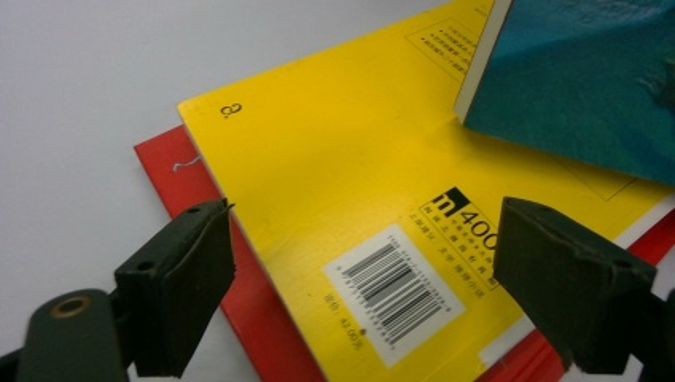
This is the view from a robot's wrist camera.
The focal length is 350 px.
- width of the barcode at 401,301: 3 centimeters.
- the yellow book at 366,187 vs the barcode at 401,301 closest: The barcode.
